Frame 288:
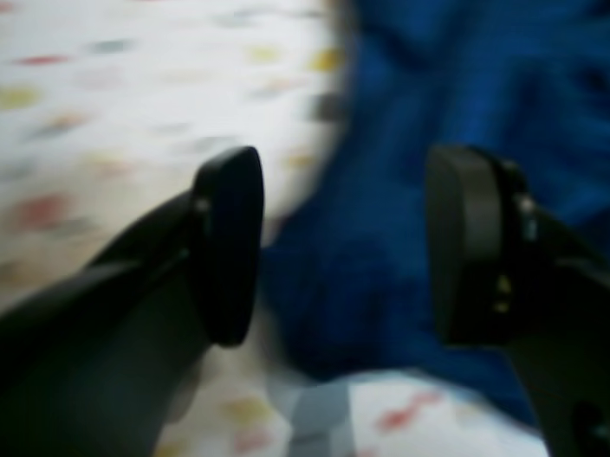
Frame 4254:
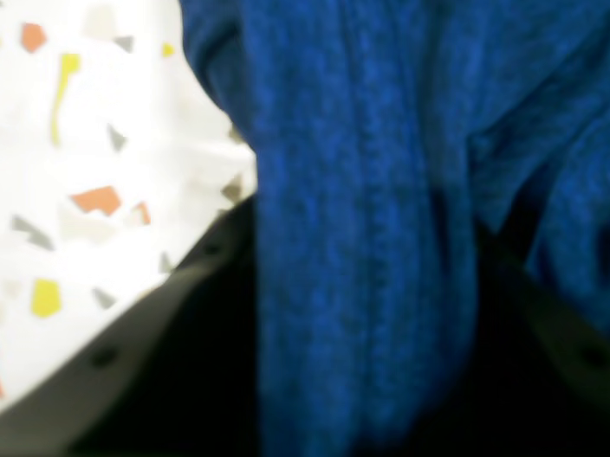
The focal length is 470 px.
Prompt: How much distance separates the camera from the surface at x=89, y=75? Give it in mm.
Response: 140 mm

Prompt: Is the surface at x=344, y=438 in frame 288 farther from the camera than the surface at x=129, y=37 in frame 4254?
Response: yes

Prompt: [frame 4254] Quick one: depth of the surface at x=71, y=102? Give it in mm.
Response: 141 mm

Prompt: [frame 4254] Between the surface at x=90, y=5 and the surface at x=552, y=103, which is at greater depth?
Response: the surface at x=90, y=5

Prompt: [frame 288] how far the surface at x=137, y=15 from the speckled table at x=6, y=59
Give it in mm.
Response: 54 mm

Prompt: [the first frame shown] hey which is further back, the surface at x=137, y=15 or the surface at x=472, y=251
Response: the surface at x=137, y=15

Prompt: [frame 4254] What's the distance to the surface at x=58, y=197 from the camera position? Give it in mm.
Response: 143 mm

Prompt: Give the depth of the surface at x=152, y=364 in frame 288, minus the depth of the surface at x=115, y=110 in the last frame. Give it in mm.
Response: -60 mm

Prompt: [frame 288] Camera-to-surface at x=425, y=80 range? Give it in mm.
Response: 197 mm

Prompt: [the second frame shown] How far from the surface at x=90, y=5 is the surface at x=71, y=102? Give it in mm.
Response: 28 mm

